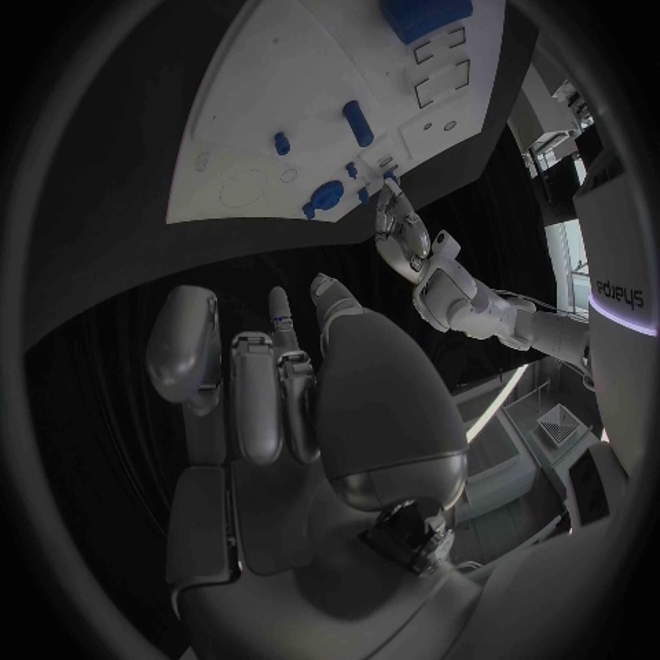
Estimate depth: the spot at [469, 212].
1075 mm.

Please tell me the depth of the spot at [178, 227] as seen from the camera.
180 mm.

Calculate the distance from the spot at [487, 249] to the spot at [469, 212].
296 mm.

what's the gap in depth from the spot at [216, 149] to the spot at [461, 224]
992 mm.

